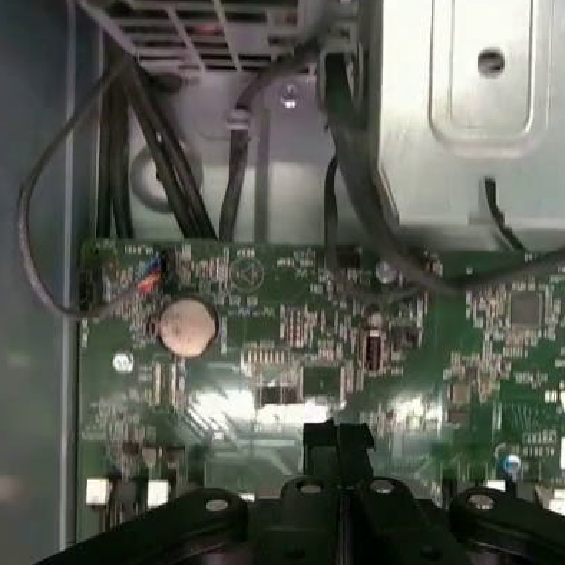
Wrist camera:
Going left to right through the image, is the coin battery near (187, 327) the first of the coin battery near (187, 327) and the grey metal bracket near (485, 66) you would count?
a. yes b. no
a
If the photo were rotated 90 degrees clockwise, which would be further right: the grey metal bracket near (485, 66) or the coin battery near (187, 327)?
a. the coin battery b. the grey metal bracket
b
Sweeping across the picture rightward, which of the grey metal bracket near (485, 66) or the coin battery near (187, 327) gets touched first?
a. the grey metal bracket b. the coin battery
b
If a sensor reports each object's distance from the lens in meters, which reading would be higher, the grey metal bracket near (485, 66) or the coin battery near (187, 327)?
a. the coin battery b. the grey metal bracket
a
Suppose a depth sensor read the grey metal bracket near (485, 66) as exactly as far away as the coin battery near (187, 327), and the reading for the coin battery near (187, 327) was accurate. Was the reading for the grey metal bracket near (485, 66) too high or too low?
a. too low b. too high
b
